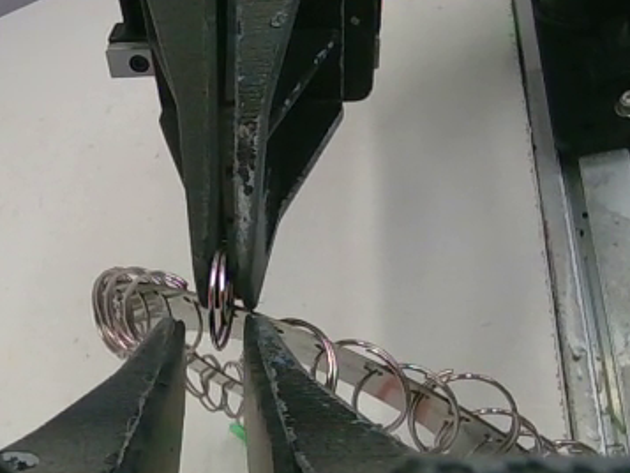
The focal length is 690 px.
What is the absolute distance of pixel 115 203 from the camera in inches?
18.48

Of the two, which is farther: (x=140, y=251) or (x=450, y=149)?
(x=140, y=251)

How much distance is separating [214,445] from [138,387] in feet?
0.842

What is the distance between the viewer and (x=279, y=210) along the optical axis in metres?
0.169

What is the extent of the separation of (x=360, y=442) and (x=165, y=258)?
0.354m

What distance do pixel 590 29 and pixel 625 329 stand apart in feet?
0.535

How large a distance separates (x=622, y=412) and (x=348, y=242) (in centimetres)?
15.0

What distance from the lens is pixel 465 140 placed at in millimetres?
383

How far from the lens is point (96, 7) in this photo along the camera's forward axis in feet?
2.067

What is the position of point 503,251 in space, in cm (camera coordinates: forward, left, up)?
(34.0, -8.7, -0.7)

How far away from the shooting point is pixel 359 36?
7.41 inches

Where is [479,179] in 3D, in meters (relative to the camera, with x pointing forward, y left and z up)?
(0.367, -0.082, 0.029)

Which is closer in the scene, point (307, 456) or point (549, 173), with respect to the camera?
point (307, 456)

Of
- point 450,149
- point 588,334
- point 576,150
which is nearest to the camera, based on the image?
point 588,334

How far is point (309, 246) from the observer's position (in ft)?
1.265

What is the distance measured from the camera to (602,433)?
285mm

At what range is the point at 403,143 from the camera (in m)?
0.399

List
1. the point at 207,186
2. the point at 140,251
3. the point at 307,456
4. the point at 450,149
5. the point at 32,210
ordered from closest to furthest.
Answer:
the point at 307,456 < the point at 207,186 < the point at 450,149 < the point at 140,251 < the point at 32,210

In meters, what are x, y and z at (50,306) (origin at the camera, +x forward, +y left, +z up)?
(0.441, 0.176, -0.046)

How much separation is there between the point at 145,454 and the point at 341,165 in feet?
1.108

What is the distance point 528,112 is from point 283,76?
24.6 centimetres

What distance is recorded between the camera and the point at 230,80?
0.464 feet
